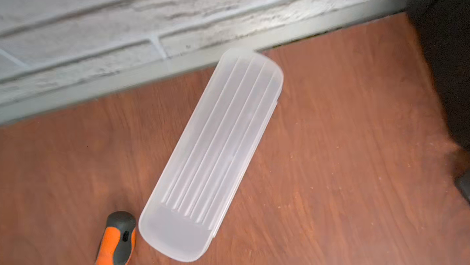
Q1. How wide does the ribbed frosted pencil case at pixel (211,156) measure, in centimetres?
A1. 8.4 centimetres

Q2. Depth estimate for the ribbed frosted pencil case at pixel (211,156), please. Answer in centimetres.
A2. 25.4 centimetres

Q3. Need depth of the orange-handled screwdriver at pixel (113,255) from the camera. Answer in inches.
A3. 8.6 inches

